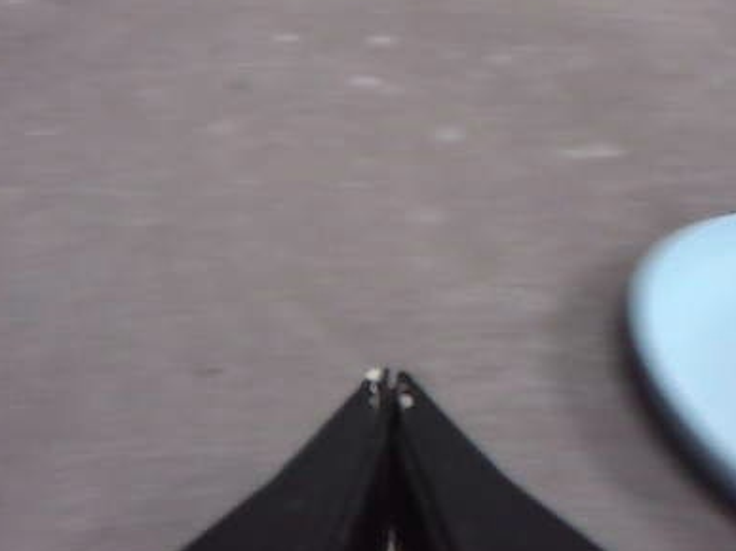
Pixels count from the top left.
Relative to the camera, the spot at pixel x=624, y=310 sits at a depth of 35.4cm.
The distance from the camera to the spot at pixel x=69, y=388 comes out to 29.8cm.
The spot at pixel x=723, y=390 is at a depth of 31.3cm.
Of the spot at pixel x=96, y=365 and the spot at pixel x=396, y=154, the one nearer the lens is the spot at pixel x=96, y=365.
